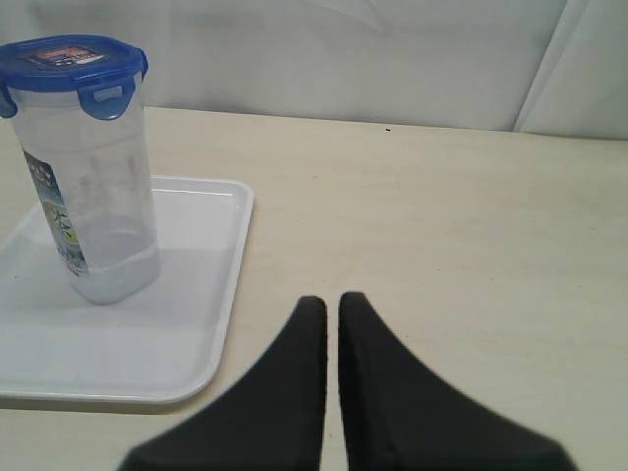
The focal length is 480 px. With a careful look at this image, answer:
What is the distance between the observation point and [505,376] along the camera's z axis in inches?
13.74

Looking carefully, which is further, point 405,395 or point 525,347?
point 525,347

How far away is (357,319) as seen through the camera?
0.328 feet

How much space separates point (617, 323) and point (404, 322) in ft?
0.584

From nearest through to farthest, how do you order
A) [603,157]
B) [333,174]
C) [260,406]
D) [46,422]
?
1. [260,406]
2. [46,422]
3. [333,174]
4. [603,157]

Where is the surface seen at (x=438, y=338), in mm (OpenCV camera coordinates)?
(95, 78, 372)

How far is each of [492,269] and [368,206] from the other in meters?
0.142

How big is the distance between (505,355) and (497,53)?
17.22 inches

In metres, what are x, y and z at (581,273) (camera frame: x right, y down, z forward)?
(0.244, 0.035, 0.449)

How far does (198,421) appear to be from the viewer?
6.4 cm

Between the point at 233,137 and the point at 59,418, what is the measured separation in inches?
15.93

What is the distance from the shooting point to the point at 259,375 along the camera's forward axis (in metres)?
0.079

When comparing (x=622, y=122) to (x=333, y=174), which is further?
(x=622, y=122)

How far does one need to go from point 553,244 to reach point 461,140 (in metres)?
0.234

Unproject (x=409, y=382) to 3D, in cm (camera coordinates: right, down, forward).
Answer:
(1.5, 2.3, 7.6)

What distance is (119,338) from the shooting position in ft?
1.155

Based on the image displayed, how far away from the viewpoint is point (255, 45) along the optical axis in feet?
2.103

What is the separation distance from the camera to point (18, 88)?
0.262 meters

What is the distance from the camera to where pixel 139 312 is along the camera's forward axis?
374 mm

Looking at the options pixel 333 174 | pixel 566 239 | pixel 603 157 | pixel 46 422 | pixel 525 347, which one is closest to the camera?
pixel 46 422

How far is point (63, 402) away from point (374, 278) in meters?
0.246

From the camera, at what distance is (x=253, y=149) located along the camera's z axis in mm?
600

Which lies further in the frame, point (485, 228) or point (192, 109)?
point (192, 109)
